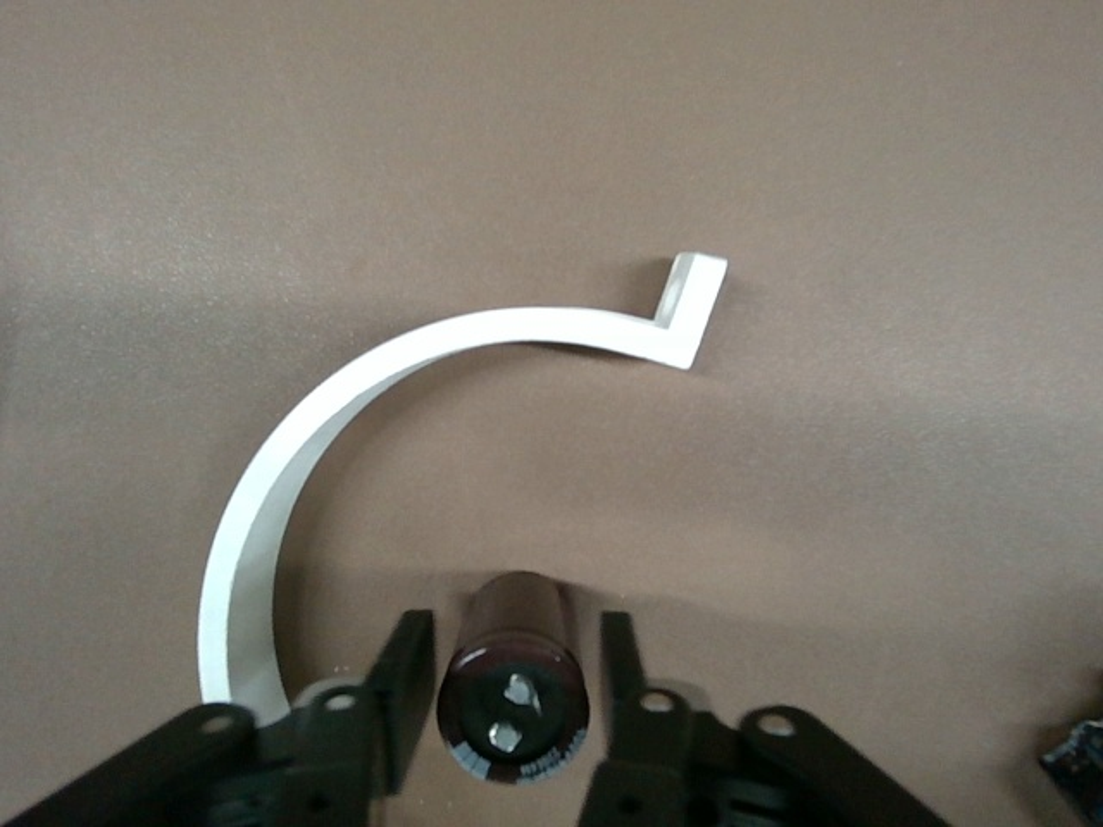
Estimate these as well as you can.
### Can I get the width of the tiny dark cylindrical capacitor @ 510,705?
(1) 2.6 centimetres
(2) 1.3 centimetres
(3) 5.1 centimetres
(1)

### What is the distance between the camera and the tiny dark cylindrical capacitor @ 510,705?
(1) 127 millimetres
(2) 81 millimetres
(1)

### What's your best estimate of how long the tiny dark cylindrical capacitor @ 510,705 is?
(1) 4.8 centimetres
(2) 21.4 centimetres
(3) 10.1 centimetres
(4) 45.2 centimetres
(1)

